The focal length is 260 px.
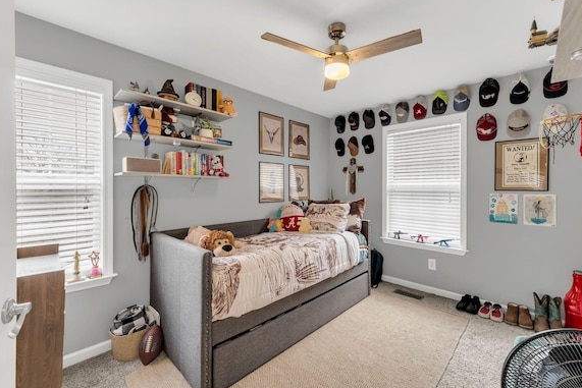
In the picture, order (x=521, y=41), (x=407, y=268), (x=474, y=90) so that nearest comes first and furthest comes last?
(x=521, y=41), (x=474, y=90), (x=407, y=268)

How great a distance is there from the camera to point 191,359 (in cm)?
175

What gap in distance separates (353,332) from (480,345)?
104 cm

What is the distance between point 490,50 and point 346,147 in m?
2.17

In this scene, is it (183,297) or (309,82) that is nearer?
(183,297)

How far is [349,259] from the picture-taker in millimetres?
2815

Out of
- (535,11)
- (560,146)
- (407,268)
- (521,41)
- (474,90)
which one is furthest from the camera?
(407,268)

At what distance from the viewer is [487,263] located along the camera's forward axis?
277 centimetres

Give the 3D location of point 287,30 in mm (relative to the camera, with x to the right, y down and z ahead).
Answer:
(-18, -1202, 1910)

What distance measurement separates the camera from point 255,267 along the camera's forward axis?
1933 millimetres

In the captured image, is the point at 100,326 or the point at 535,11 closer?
the point at 535,11

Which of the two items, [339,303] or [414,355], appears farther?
[339,303]

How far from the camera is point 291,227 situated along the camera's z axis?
3.19m

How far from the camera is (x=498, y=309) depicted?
2.55 metres

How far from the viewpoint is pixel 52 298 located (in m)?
1.39

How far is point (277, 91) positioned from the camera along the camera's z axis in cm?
314

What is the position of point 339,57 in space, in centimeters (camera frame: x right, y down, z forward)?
(34, -93, 177)

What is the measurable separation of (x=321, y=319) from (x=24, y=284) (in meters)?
2.08

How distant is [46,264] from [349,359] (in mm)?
2055

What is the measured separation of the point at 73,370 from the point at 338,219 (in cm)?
260

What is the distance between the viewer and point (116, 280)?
224 cm

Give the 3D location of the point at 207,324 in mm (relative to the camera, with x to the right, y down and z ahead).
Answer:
(-508, 798, 1654)

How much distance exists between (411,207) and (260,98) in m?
2.41
